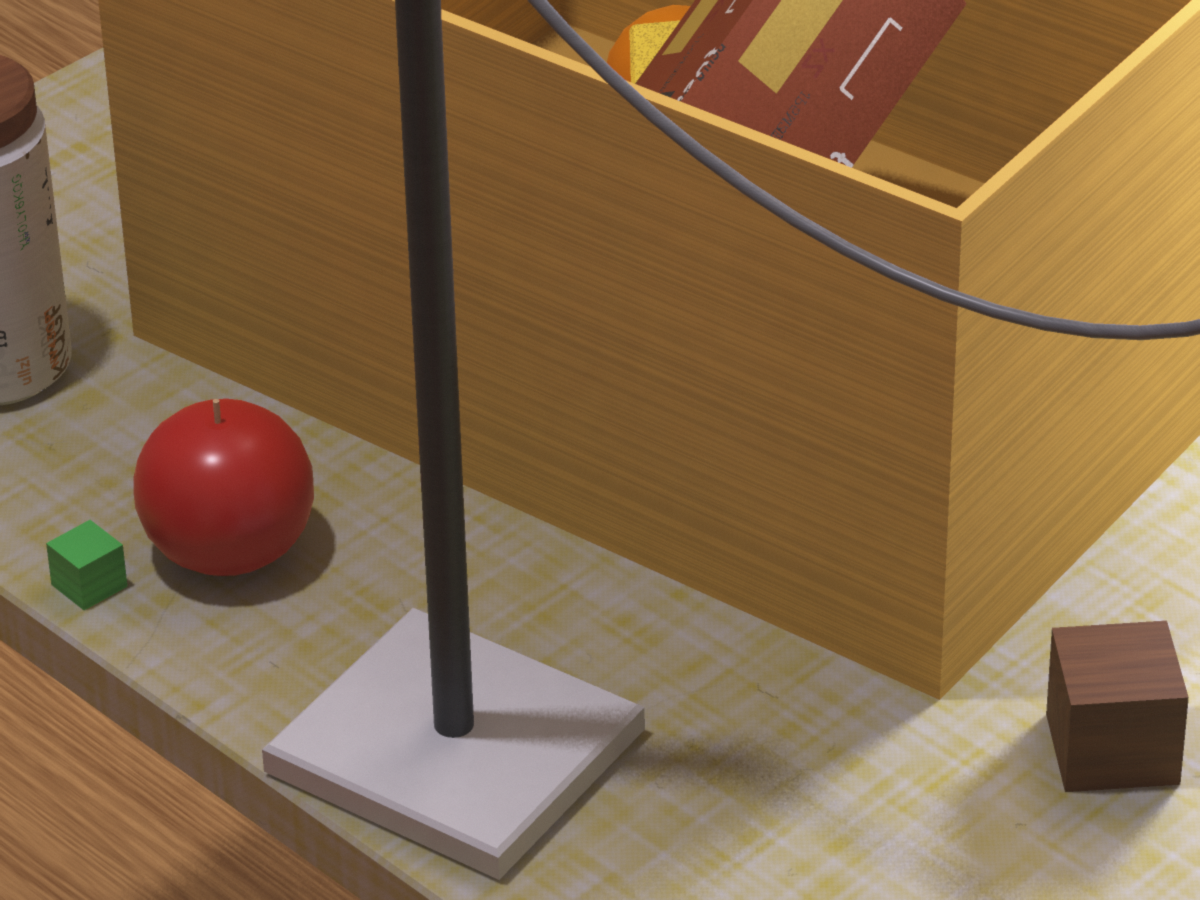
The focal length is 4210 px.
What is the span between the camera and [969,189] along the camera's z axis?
1.840 m

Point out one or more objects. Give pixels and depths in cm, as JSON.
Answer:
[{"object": "cube", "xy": [87, 564], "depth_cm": 162.0}]

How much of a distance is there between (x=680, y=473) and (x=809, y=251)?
0.139 m

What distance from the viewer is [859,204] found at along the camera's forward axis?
1472 millimetres

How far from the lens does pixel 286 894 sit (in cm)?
236.5

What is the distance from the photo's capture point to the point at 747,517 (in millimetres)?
1595

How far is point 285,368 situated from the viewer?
1719 millimetres

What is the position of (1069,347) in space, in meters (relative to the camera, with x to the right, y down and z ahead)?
(0.174, -0.038, 1.563)

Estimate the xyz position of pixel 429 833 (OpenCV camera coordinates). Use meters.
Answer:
(-0.061, 0.138, 1.517)

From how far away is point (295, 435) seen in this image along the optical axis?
1.635 metres

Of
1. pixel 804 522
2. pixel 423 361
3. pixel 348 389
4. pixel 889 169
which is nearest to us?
pixel 423 361

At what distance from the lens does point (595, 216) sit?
1.558 metres

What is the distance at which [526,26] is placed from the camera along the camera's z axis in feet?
6.327

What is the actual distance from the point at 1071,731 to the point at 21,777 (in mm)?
1054

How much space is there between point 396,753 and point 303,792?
3.8cm

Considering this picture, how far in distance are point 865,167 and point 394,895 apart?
1.563 feet

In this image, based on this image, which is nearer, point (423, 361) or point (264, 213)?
point (423, 361)

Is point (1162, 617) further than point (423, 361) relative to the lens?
Yes
